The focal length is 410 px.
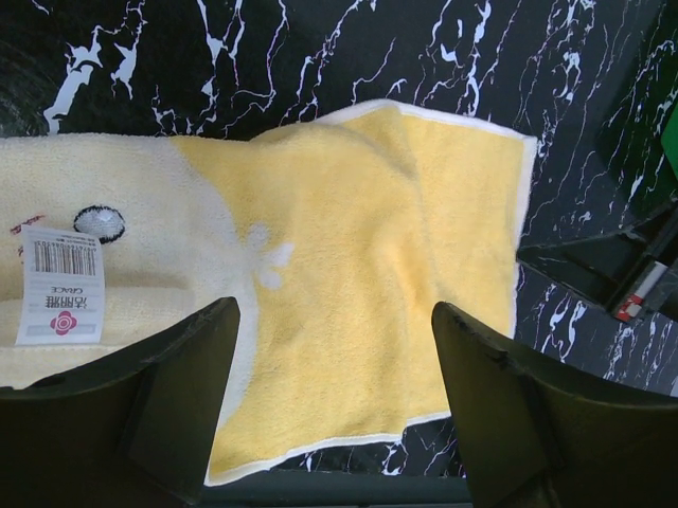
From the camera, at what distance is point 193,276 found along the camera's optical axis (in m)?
0.216

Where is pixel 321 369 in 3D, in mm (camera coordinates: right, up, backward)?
(-13, -75, -275)

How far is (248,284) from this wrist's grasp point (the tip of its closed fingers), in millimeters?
96

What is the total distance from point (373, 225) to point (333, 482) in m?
0.196

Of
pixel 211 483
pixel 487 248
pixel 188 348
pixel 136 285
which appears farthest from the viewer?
pixel 487 248

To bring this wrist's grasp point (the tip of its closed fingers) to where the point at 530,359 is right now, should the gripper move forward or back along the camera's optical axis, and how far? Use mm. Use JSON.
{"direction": "back", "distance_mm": 57}

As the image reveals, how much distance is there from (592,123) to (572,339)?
0.230 metres

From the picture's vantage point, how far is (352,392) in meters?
0.293

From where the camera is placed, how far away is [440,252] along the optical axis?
31.2 cm

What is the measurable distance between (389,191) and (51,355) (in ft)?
0.627

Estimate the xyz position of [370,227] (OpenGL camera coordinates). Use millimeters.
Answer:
(19, 19, -260)

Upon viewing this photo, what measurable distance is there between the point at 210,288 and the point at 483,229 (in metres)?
0.220

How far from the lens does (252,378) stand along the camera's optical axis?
0.813ft

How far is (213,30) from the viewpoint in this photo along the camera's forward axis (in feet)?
0.651

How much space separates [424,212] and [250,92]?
0.460 feet

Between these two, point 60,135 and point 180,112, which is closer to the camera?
point 60,135

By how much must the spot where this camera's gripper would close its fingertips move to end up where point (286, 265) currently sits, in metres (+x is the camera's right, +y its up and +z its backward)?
(-0.029, 0.015, -0.090)

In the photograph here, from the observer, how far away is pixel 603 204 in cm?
43.1

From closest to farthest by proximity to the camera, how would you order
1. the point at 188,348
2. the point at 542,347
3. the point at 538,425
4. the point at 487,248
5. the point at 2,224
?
1. the point at 538,425
2. the point at 188,348
3. the point at 2,224
4. the point at 487,248
5. the point at 542,347

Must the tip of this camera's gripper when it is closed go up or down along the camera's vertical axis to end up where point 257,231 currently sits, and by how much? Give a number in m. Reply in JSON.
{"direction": "up", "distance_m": 0.034}

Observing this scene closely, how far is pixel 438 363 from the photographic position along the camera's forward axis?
33.7 cm

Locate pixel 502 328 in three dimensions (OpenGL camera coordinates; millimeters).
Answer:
(146, -64, -370)

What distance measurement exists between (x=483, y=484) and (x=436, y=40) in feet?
0.867

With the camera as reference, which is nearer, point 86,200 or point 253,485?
point 86,200

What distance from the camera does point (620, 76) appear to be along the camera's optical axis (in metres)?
0.397

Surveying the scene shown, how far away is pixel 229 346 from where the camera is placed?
0.138 metres

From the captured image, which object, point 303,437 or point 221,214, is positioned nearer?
point 221,214
